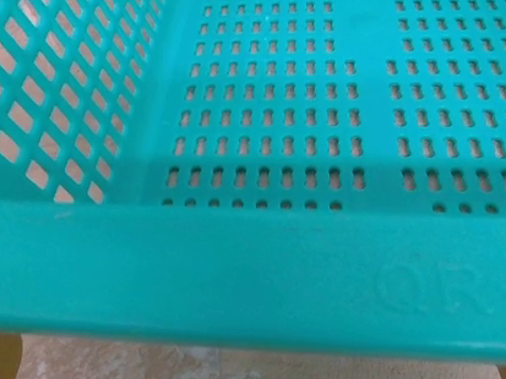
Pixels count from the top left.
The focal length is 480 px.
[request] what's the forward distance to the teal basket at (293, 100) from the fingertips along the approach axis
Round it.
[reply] 0.13 meters
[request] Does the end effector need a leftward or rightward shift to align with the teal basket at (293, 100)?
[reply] Right
